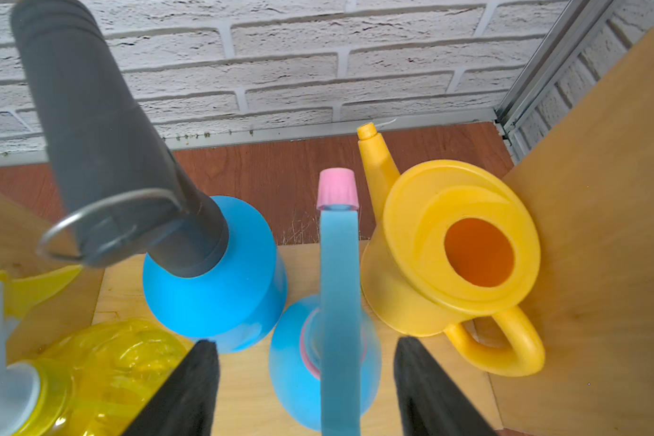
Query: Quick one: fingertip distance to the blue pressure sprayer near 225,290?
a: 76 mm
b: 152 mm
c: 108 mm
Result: c
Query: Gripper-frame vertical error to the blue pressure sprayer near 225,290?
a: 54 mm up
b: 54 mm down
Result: b
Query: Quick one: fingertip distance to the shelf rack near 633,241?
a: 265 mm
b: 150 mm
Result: b
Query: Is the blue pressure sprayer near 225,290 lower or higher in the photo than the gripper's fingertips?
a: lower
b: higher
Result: b
